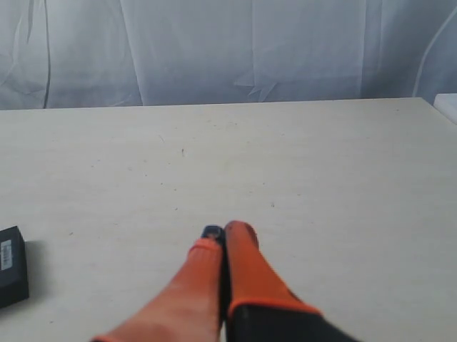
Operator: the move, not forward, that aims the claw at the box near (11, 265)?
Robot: 19.1 centimeters left / 13.1 centimeters down
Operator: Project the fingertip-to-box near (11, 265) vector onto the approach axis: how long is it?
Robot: about 16.5 centimeters
